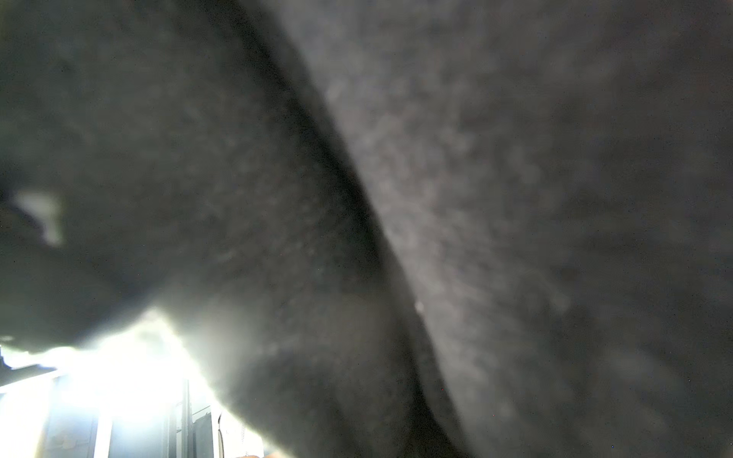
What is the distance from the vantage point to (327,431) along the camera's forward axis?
6.4 centimetres

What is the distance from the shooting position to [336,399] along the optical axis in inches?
2.42

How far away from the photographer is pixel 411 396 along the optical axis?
0.222 ft

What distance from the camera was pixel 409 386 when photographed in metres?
0.067

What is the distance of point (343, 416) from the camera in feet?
0.205

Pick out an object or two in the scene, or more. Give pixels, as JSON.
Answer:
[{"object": "pants", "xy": [515, 198]}]
